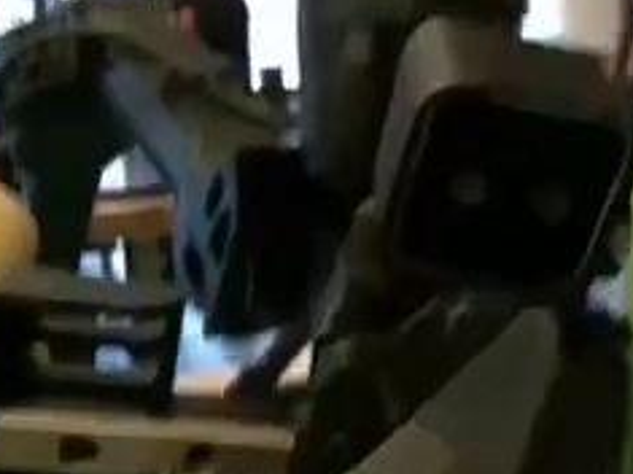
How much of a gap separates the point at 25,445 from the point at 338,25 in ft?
0.426

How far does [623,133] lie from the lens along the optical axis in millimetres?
171

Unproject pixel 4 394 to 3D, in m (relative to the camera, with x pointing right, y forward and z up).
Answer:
(-0.057, 0.186, -0.030)

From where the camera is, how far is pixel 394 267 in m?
0.181

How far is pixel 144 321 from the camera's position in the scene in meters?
0.186

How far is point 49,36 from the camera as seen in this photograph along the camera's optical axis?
464 millimetres

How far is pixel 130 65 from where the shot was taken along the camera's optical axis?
0.413m

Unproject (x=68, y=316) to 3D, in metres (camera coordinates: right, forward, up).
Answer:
(-0.046, 0.187, -0.015)

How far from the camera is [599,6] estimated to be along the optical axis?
13.055 feet

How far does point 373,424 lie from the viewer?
16.1 centimetres

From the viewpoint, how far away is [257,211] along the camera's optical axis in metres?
0.273

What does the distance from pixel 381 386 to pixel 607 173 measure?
64 mm

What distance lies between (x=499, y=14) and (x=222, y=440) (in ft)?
0.442

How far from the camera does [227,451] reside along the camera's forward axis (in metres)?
0.176

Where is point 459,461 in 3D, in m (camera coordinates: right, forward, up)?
(0.011, 0.068, -0.017)
